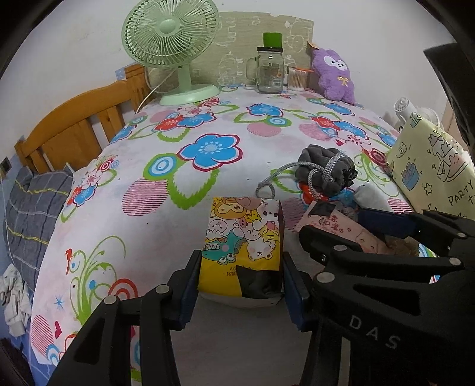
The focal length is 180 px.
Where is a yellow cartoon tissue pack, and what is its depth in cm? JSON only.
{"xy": [241, 254], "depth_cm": 10.3}
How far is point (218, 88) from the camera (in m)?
0.49
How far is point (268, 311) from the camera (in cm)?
10.3
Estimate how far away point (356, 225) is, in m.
0.13
